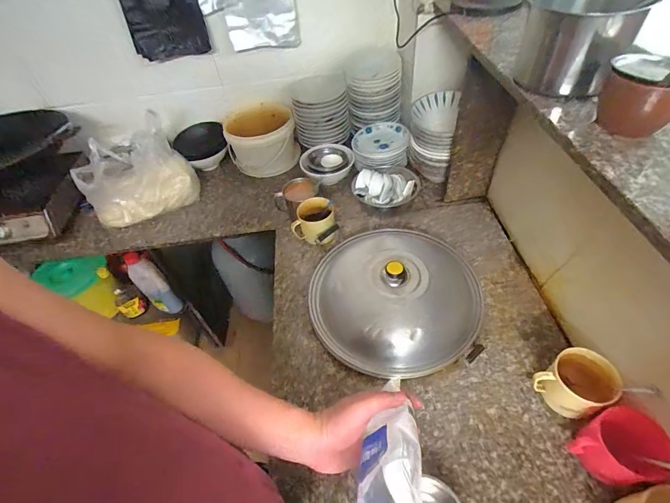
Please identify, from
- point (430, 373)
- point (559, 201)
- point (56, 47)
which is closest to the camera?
point (430, 373)

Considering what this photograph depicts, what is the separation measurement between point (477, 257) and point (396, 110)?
560mm

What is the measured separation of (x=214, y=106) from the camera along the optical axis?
49.41 inches

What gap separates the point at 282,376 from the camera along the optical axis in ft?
2.419

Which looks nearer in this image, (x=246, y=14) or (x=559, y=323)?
(x=559, y=323)

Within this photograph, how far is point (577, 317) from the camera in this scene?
2.349 ft

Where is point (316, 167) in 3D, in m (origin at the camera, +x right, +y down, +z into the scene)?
(-0.057, -0.264, 1.097)

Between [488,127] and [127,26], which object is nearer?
[488,127]

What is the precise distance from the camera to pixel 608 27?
0.445m

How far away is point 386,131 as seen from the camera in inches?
44.59

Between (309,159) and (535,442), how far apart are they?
36.64 inches

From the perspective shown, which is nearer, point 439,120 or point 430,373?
point 430,373

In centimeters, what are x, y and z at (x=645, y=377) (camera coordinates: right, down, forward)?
(51.3, 20.8, 57.4)

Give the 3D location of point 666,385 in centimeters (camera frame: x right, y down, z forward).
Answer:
(51.9, 20.9, 54.4)

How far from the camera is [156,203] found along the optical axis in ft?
3.512

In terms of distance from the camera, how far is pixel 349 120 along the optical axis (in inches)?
46.10

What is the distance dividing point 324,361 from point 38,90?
1353 mm

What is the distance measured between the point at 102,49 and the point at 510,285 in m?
1.401

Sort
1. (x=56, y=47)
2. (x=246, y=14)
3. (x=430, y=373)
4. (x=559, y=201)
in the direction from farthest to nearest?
(x=56, y=47)
(x=246, y=14)
(x=559, y=201)
(x=430, y=373)

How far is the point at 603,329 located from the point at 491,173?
1.557ft

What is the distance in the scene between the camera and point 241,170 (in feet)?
4.000

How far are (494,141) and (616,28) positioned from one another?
426 millimetres

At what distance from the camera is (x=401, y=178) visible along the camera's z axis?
3.380ft
